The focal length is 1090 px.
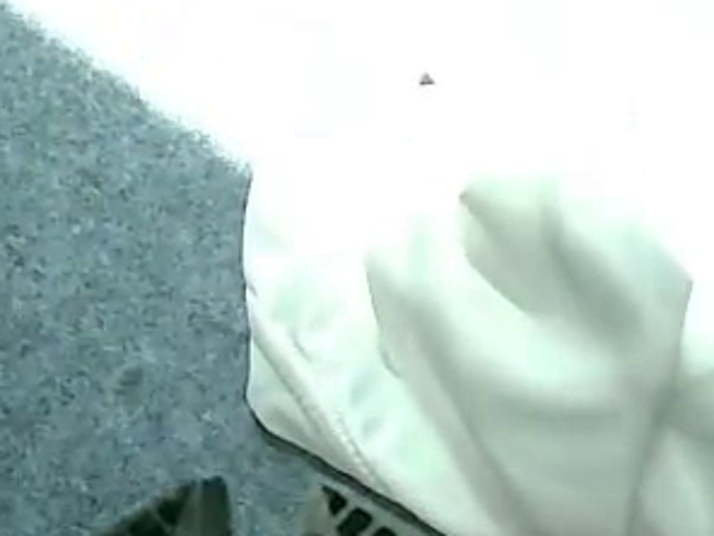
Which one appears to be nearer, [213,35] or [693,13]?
[693,13]

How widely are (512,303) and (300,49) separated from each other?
0.344ft

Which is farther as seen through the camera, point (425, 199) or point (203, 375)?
point (203, 375)

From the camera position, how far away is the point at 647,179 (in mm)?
221

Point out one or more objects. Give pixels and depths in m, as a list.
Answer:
- white shirt [611,307]: 0.213 m

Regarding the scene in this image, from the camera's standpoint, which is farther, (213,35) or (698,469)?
(213,35)

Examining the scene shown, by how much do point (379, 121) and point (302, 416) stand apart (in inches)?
3.04

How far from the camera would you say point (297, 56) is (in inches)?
11.59

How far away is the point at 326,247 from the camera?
270 mm

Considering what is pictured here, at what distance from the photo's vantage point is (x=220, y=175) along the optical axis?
0.974 feet

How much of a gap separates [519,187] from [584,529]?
0.07 m

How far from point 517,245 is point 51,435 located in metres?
0.15

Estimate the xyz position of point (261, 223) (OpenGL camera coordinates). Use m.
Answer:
(-0.025, 0.012, -0.281)

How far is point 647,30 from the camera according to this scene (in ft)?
0.77

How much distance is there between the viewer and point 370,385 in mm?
269

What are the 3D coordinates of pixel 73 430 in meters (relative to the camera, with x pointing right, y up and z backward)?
(-0.080, -0.046, -0.300)

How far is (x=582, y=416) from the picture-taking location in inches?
8.64

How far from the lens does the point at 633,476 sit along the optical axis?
22.0cm
